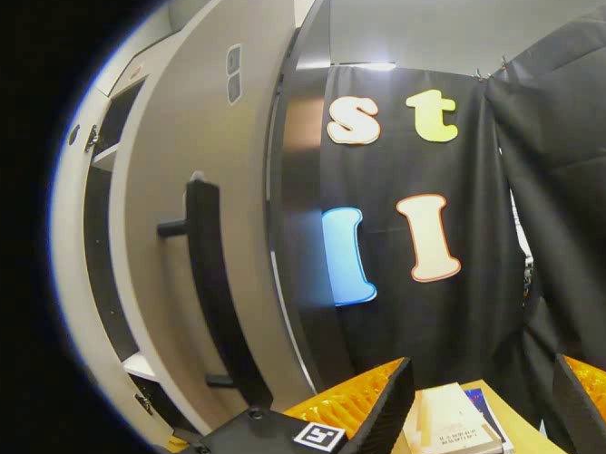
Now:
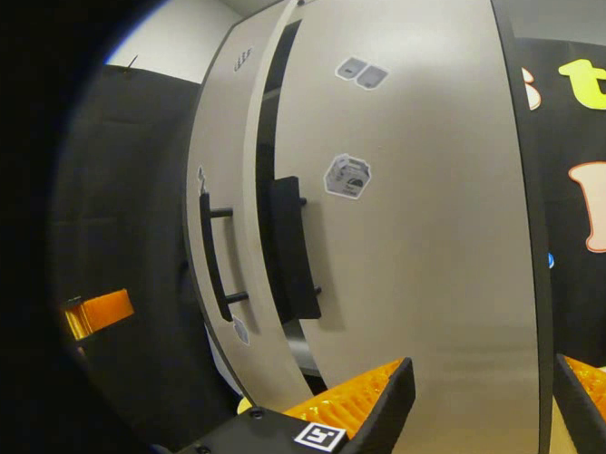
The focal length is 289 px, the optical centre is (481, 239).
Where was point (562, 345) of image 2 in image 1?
hidden
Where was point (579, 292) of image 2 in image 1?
[406, 319]
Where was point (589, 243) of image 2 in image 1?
[414, 273]
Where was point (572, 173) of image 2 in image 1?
[400, 206]
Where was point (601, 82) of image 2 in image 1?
[446, 114]
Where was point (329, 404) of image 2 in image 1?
on the gripper
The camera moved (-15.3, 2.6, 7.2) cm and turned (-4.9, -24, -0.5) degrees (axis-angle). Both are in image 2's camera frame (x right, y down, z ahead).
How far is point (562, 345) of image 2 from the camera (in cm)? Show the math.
Same point in image 1: hidden, so can't triangulate
Depth by eye ≈ 79.5 cm
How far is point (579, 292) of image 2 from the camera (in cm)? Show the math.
Same point in image 1: (406, 319)
Lens distortion: too large to triangulate
Depth by eye ≈ 80.1 cm
